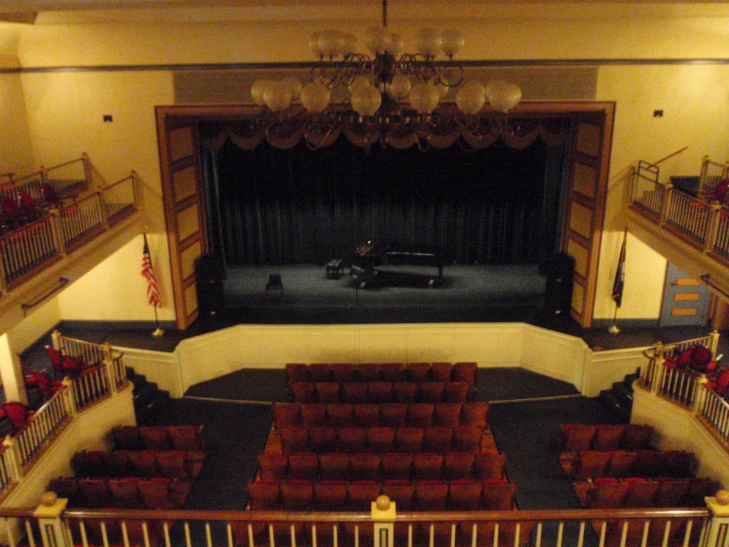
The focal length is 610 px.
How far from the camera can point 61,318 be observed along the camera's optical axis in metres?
12.4

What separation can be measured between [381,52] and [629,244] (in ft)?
25.6

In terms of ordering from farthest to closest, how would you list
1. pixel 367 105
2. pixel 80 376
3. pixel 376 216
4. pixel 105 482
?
pixel 376 216 → pixel 80 376 → pixel 105 482 → pixel 367 105

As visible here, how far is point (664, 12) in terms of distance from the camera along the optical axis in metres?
9.73

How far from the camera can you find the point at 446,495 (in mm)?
7598

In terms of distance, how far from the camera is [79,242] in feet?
31.0

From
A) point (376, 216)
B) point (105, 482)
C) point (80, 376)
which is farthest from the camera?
point (376, 216)

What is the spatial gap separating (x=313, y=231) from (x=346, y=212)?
3.15 ft

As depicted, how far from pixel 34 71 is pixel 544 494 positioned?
437 inches

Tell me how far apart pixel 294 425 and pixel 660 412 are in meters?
5.70

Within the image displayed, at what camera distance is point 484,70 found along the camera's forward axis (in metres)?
10.3

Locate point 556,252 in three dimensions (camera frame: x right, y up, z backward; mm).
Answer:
(4168, 461, -13147)

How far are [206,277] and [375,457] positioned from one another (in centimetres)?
599

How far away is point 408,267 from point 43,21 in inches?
349

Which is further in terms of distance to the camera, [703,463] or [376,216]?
[376,216]

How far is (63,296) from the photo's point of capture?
40.2 feet

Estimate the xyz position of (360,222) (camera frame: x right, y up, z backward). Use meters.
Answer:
(-0.10, 1.28, -15.18)

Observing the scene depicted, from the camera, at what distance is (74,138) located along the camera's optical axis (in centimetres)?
1123

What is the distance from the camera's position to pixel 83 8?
28.4 feet

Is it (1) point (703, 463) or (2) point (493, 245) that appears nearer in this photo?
(1) point (703, 463)

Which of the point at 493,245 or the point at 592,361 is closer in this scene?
the point at 592,361

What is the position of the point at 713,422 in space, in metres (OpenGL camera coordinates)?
(4.78, -2.04, -8.29)

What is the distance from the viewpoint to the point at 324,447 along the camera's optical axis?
8979 mm
